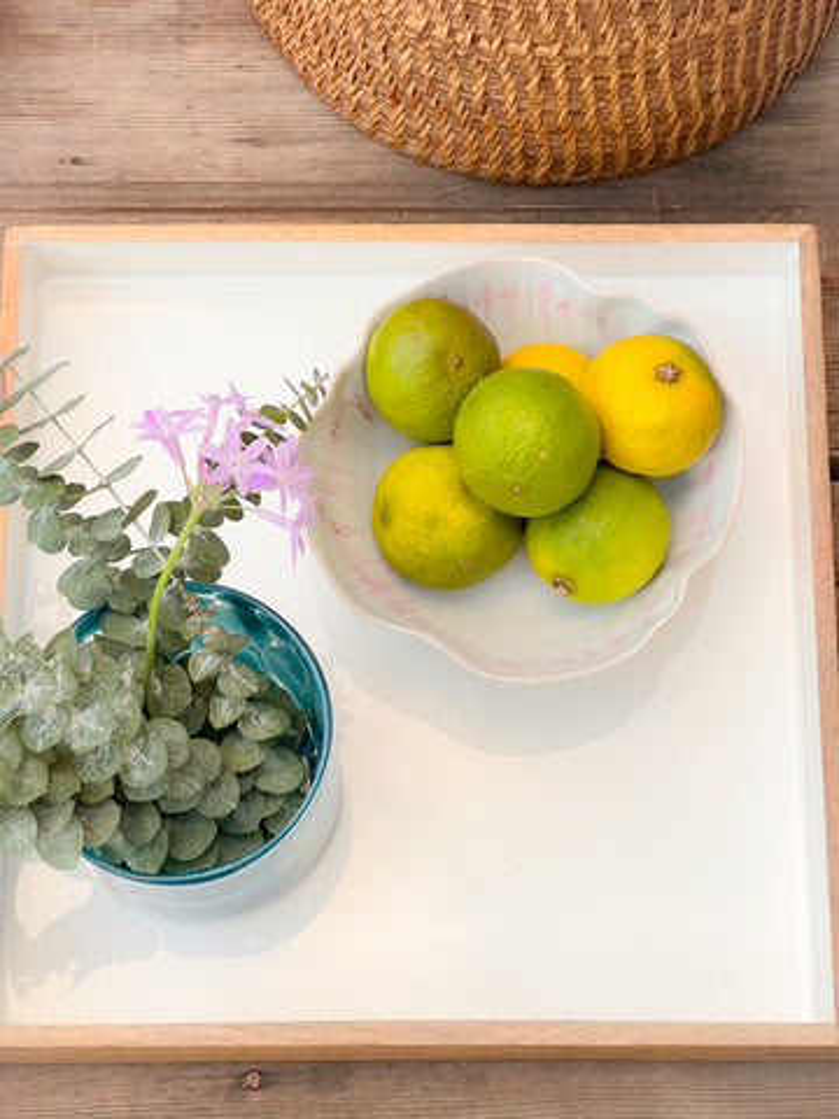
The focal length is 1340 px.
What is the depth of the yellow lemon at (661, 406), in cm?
69.5
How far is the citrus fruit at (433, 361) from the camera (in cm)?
71.3
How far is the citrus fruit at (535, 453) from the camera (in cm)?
67.3
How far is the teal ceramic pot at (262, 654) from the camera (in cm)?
66.0
